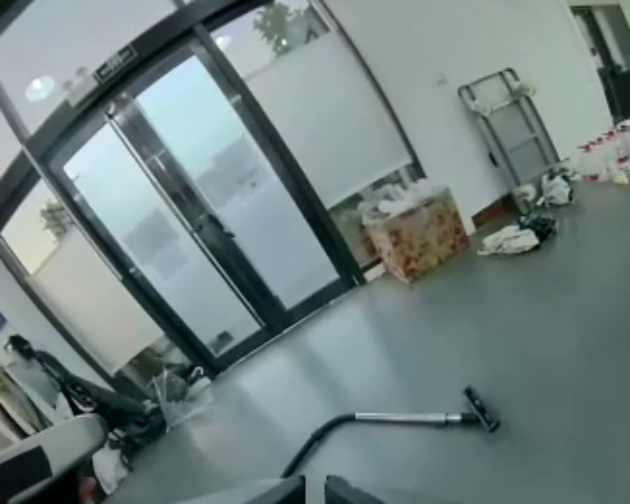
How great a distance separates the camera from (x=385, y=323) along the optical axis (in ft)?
5.909

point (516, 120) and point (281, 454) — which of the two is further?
point (516, 120)

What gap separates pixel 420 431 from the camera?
36.87 inches

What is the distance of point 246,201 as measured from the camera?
2.341 metres

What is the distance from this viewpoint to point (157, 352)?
2414mm

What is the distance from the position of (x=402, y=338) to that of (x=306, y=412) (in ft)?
2.242

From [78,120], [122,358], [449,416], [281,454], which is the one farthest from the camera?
[122,358]

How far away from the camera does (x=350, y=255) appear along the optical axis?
2.481 m

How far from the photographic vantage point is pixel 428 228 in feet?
6.869

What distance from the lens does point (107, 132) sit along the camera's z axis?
6.819 feet

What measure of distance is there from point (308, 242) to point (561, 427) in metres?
2.105

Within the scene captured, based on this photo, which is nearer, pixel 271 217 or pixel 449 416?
pixel 449 416

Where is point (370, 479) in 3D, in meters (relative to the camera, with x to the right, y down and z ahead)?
(0.208, 0.818, 0.836)

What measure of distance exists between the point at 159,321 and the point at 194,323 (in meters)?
0.303

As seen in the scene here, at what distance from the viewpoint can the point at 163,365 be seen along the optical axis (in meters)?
2.436

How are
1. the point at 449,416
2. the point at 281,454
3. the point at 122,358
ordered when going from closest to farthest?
the point at 449,416
the point at 281,454
the point at 122,358

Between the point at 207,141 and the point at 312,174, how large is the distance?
84.3 centimetres

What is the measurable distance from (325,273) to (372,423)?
1550 millimetres

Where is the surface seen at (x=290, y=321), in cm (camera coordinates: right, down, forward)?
(-21.5, 60.3, 250.3)

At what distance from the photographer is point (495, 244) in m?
1.855

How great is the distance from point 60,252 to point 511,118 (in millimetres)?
3890

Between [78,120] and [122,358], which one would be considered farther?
[122,358]

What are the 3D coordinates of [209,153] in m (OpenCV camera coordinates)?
(-0.798, -0.783, 2.245)
